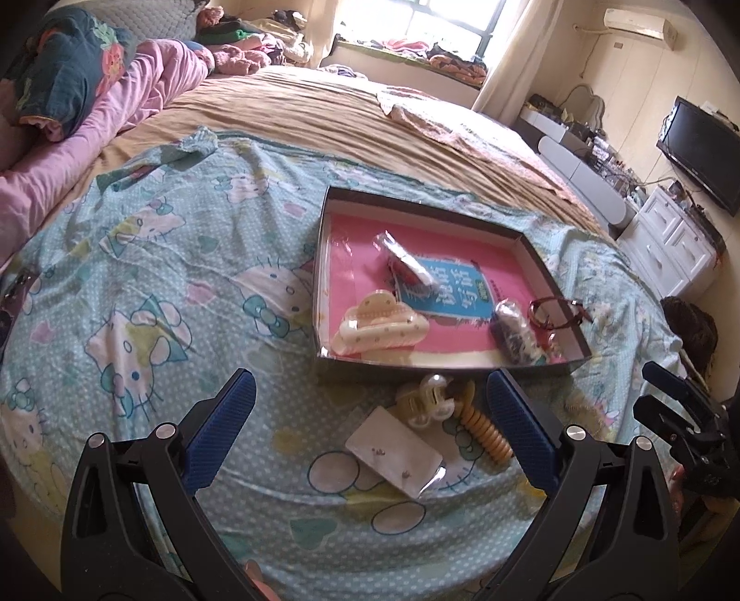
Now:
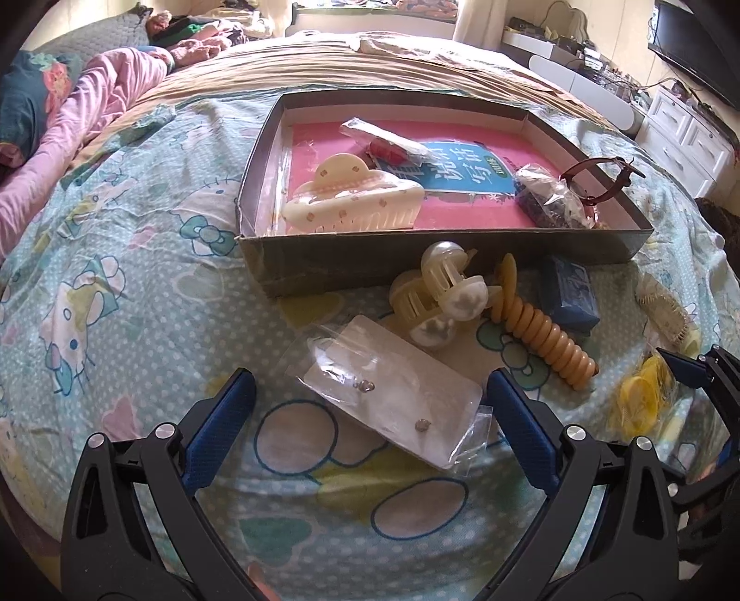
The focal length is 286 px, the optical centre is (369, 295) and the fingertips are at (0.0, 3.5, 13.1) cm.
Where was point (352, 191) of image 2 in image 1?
[383, 319]
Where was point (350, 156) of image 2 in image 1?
[385, 291]
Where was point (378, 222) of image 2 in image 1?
[396, 344]
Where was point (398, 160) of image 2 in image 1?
[412, 283]
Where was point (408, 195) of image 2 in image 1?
[419, 330]
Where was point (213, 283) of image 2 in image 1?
[274, 361]
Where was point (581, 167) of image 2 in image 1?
[549, 298]
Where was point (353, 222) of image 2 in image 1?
[382, 345]
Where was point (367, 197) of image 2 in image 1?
[393, 329]
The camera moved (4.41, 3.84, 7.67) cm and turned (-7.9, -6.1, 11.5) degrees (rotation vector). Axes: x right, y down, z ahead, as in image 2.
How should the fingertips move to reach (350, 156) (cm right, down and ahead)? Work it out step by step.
Same point in image 1: (385, 291)
Lens distortion: too large to triangulate
Depth by eye ≈ 14.4 cm
Right of the camera ≈ -1.0 cm
Down from the camera ≈ -7.6 cm
From the fingertips = (right, down, depth) - fingertips = (-1.0, -7.6, 14.4) - (0.0, 3.5, 13.1) = (-1.0, -11.1, 1.3) cm
Between the fingers? no
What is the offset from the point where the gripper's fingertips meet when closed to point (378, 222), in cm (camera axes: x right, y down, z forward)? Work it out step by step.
Same point in image 1: (396, 344)
Lens distortion: small
Without the rotation = (396, 344) rotated by (7.9, 6.1, -11.5) degrees = (432, 295)
Disparity in y = 295 - 222 = 73 px
Pixels from centre = 295 - 295 = 0 px
Depth = (focal length * move down - pixels from centre * move ahead) / disparity = (286 * 3.84 - 0 * 7.67) / 73 = (1098.24 - 0) / 73 = 1098.24 / 73 = 15.0 cm
Right of the camera = (x - centre x) * depth / focal length = (378 - 369) * 15.0 / 286 = 0.5 cm
Down from the camera = (y - centre y) * depth / focal length = (222 - 295) * 15.0 / 286 = -3.8 cm
From the fingertips = (right, down, depth) - fingertips = (0.5, -3.8, 15.0) - (0.0, 3.5, 13.1) = (0.5, -7.3, 1.9) cm
Between the fingers? no
